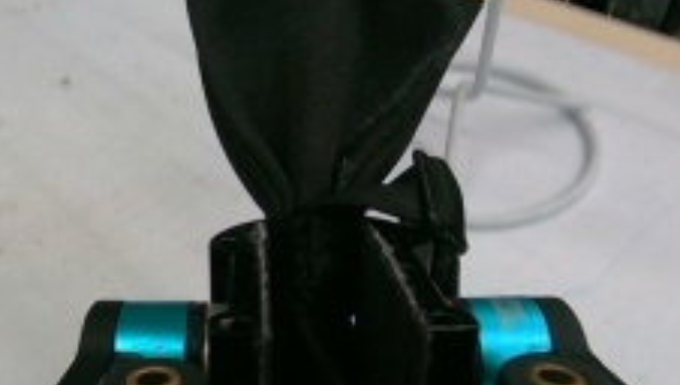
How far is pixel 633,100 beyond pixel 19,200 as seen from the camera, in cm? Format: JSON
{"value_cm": 7.3}

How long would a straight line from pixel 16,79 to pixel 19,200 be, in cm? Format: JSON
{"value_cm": 12.0}

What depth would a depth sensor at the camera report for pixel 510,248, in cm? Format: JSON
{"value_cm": 28.7}

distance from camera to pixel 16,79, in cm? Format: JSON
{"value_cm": 38.6}

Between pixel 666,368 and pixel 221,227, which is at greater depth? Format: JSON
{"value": "pixel 221,227"}

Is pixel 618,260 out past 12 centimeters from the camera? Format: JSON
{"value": true}

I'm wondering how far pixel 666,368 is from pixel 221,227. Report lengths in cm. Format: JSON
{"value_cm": 18.0}

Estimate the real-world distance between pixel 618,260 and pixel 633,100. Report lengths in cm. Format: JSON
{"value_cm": 12.4}

